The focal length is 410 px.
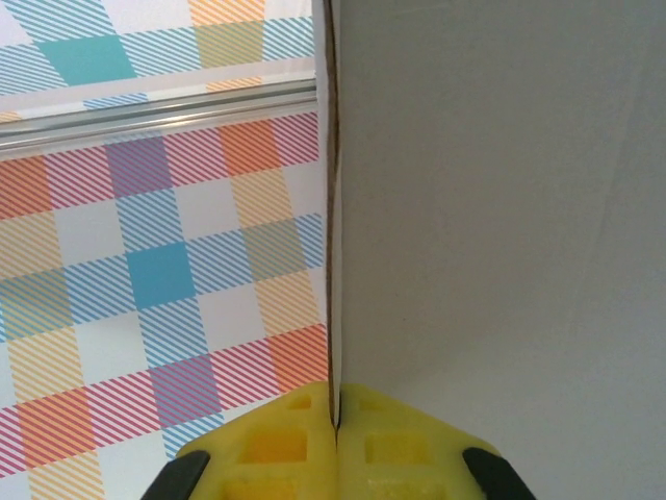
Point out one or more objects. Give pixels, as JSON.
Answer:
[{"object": "sheet", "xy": [501, 208]}]

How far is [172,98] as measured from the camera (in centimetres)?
62.7

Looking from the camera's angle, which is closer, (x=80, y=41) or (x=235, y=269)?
(x=80, y=41)

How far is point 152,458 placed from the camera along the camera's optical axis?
0.57 meters

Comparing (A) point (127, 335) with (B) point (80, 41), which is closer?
(B) point (80, 41)

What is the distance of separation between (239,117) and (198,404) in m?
0.45

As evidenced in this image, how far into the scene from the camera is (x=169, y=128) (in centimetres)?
64.9

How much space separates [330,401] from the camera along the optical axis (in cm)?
7.9

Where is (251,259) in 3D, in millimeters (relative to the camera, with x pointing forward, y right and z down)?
(643, -120, 13)

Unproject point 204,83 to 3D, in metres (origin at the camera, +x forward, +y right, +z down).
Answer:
(0.612, -0.186, -0.252)

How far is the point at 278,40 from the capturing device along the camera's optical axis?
556 millimetres

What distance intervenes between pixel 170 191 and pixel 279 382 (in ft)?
1.12

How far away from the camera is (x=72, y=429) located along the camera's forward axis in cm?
56.3

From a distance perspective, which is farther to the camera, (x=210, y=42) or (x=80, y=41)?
(x=210, y=42)

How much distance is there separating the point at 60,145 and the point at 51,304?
0.24 m

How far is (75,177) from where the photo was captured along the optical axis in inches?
24.20

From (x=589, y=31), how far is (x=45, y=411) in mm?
704

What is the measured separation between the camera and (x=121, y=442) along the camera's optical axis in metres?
0.57
